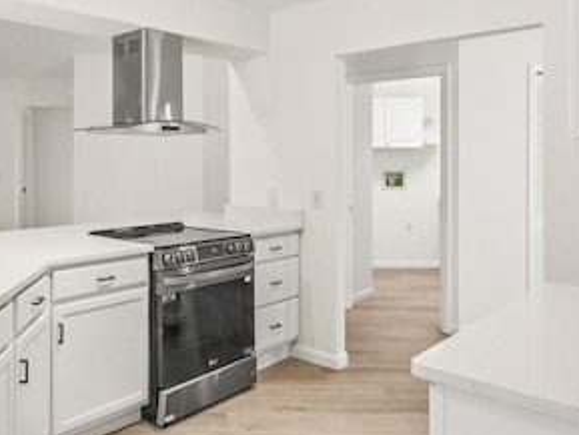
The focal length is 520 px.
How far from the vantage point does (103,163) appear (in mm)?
5211

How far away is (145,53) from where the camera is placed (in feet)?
9.35

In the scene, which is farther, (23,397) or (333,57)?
(333,57)

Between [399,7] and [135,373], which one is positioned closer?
[135,373]

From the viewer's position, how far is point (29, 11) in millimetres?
2317

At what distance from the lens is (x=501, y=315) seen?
5.56ft

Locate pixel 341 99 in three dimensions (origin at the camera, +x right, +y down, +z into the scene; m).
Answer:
(0.29, -0.78, 3.51)

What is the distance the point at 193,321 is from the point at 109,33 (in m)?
1.75

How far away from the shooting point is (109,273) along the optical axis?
2.34m

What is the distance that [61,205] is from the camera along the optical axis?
687 cm

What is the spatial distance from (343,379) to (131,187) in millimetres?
2941

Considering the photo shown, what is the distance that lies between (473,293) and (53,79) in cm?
523

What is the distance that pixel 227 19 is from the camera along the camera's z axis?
3.31m

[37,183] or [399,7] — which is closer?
[399,7]

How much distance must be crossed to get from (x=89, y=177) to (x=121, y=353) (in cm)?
327

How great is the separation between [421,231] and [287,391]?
4407mm

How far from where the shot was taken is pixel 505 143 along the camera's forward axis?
4.39m

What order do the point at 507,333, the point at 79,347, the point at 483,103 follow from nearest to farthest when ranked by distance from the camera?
the point at 507,333, the point at 79,347, the point at 483,103

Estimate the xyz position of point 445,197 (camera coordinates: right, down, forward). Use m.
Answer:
(1.17, -0.19, 4.59)

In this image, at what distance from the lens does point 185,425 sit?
2676 mm

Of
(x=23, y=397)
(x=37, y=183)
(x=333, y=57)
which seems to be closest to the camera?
(x=23, y=397)

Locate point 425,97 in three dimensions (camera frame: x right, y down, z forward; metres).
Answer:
(1.61, -1.56, 7.10)

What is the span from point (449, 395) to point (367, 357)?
2745mm
